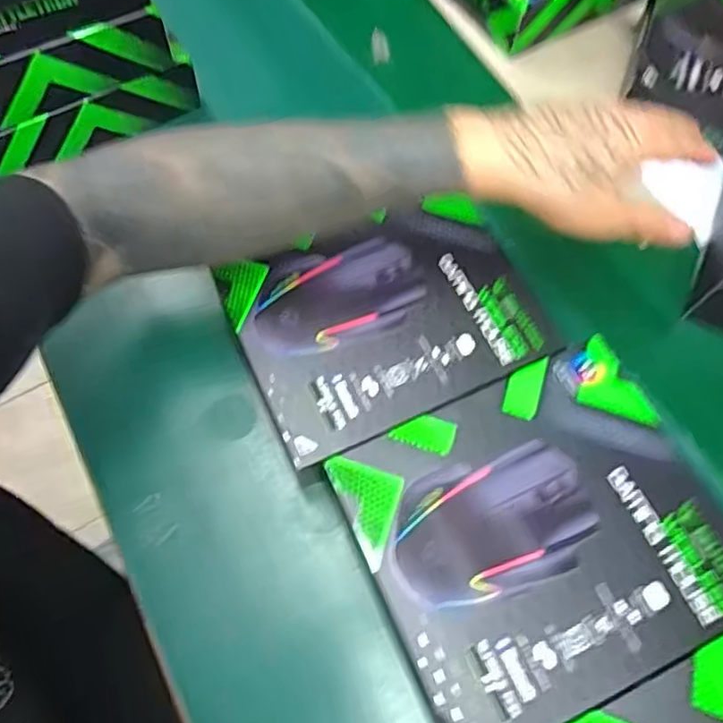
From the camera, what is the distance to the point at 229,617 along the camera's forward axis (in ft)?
1.228

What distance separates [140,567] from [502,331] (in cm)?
26.5

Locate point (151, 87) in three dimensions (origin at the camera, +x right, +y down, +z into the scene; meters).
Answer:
(-0.169, -0.221, 0.464)

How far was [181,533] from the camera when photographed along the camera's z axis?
389 millimetres

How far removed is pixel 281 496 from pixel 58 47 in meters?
0.345

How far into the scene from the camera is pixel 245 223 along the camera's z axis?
0.324m

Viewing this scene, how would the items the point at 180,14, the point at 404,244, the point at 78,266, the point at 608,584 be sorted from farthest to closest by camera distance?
the point at 180,14 > the point at 404,244 > the point at 608,584 > the point at 78,266

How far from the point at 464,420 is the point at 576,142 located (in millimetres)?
163

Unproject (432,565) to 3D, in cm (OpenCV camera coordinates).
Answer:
(3.5, 10.3, 33.4)

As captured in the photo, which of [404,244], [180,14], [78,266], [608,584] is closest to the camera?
[78,266]

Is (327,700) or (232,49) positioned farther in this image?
(232,49)

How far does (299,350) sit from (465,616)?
0.168m

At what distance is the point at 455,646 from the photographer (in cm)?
32.0

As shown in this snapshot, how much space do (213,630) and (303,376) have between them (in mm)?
157

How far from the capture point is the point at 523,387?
1.221 feet

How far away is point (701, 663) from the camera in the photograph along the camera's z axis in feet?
1.060

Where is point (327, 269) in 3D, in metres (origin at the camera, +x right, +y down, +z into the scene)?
(-0.023, -0.061, 0.395)

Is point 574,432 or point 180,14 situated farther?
point 180,14

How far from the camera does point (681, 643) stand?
12.82 inches

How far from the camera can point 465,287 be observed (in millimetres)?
397

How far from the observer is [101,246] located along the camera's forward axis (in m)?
0.314

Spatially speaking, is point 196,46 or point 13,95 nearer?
point 13,95

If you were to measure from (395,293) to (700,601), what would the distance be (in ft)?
0.742
